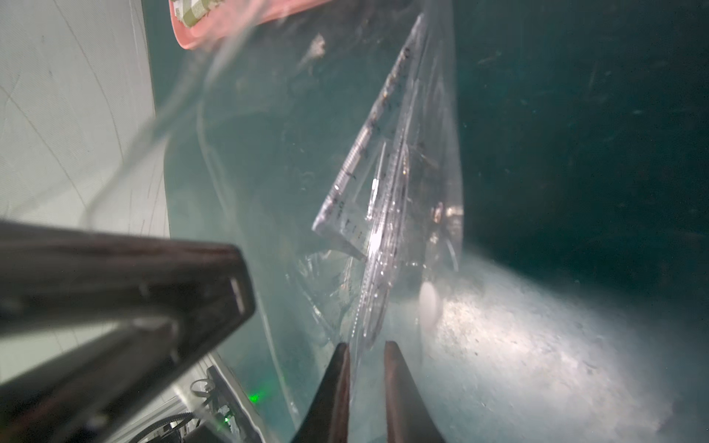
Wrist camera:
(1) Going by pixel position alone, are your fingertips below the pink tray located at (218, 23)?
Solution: Yes.
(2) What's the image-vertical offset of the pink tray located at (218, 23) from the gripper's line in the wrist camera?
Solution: Nudge it 13.6 cm up.
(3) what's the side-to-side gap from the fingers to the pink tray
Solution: About 13.7 cm to the left.
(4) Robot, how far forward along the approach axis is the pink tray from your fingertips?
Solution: 22.2 cm forward.
